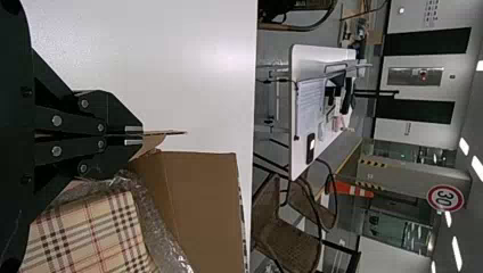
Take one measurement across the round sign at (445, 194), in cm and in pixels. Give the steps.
Physical span ≈ 41.7 cm
Edges: (445, 185), (445, 211)
Span in the image = 211 − 185 = 26 px
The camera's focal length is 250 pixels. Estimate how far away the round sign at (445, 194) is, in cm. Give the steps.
Depth = focal length × physical span / span in the image = 250 × 41.7 / 26 = 401.0 cm
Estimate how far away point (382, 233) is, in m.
9.292
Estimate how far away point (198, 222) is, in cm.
25.0
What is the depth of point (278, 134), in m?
2.571
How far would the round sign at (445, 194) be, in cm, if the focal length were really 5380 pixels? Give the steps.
Depth = focal length × physical span / span in the image = 5380 × 41.7 / 26 = 8628.7 cm
